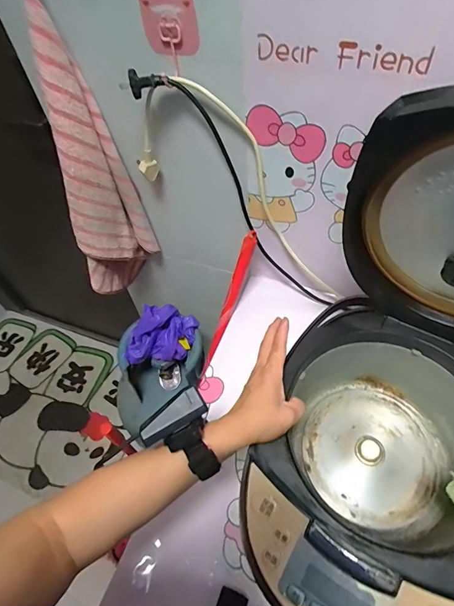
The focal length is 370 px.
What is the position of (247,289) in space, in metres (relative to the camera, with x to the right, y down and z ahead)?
(0.041, -0.026, 0.718)

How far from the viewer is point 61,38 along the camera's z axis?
0.49 meters

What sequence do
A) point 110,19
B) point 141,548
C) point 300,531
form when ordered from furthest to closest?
point 110,19, point 141,548, point 300,531

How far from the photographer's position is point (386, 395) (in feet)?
1.73

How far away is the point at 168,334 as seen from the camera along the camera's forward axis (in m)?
0.79

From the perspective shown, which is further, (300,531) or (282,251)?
(282,251)

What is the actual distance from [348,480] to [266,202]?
41.1cm

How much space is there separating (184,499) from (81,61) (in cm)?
63.2

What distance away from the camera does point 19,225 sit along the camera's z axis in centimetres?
106.6

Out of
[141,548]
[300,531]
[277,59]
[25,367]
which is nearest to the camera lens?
[300,531]

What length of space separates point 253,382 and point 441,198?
263 millimetres

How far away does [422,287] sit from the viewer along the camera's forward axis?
0.43 meters

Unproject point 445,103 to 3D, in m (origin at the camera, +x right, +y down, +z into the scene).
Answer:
(0.164, -0.150, 0.269)

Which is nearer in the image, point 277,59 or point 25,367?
point 277,59

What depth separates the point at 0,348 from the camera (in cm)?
153.2

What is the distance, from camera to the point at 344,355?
0.49m

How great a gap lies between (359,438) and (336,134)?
399 mm

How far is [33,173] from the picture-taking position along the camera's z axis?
2.675ft

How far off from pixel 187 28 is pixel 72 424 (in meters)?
1.32

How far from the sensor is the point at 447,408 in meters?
0.48

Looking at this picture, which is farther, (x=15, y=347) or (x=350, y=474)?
(x=15, y=347)

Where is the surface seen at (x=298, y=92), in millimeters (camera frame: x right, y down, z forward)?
(89, -259, 445)

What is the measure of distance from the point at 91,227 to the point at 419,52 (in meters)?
0.52
